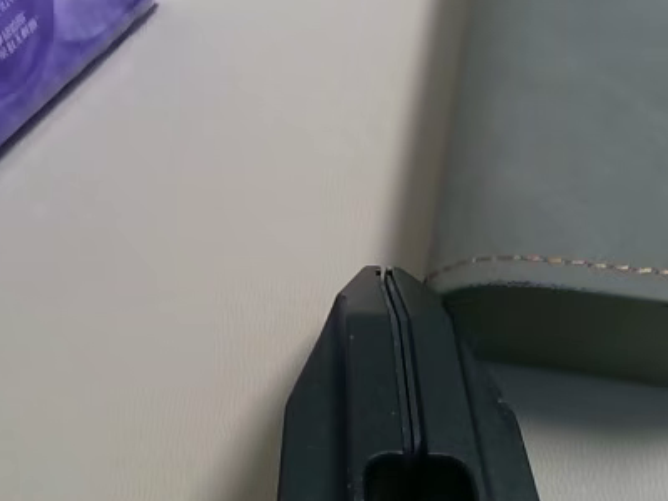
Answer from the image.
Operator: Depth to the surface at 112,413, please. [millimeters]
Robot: About 126 millimeters.
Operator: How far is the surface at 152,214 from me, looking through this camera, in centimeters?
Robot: 15.4 centimeters or so.
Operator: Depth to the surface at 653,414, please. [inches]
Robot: Approximately 4.7 inches.
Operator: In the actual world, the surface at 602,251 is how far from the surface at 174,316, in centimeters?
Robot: I get 8.4 centimeters.
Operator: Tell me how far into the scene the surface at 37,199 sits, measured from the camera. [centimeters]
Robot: Close to 16.0 centimeters.
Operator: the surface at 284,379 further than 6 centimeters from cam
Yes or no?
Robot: yes
